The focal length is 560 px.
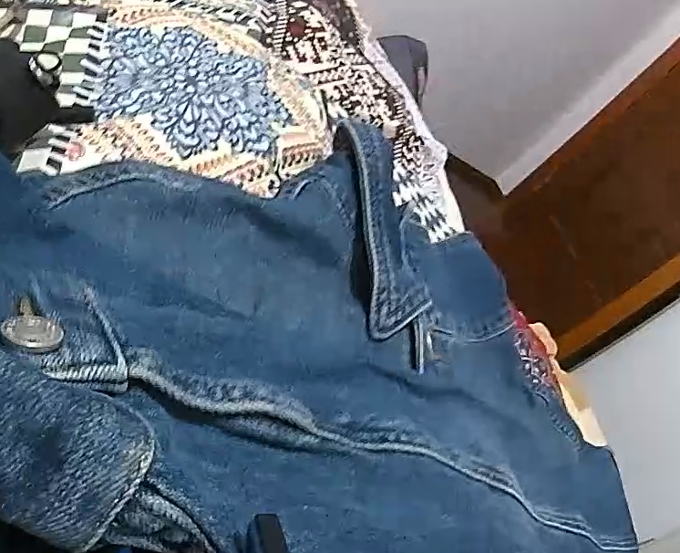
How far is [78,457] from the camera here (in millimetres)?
97

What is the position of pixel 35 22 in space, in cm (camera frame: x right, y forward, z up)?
(-17.4, 29.0, 17.1)

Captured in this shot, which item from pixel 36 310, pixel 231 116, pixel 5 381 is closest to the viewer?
pixel 5 381

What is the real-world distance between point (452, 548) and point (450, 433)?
0.07 m

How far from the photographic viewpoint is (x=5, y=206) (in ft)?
0.50

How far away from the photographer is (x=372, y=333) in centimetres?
27.2

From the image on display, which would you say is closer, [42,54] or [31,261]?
[31,261]

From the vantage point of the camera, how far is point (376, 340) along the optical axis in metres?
0.27

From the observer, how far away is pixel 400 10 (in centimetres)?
162.0

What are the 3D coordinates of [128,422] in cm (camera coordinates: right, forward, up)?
(-4.4, 10.7, -3.0)

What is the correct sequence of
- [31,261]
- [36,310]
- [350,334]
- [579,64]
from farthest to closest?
[579,64] → [350,334] → [31,261] → [36,310]

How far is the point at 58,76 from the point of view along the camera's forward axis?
0.902 feet

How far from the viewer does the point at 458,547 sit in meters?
0.18

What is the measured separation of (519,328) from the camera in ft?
1.55

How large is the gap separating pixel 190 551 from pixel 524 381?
0.33 meters

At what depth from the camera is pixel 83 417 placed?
0.333 ft

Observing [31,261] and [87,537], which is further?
[31,261]

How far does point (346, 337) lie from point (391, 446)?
0.07m

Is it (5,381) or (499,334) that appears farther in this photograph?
(499,334)

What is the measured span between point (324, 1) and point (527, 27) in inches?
58.37

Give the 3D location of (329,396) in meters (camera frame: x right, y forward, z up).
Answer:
(-0.003, 0.200, -0.043)

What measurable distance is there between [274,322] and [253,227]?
0.05 meters

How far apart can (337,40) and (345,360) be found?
45.8 cm
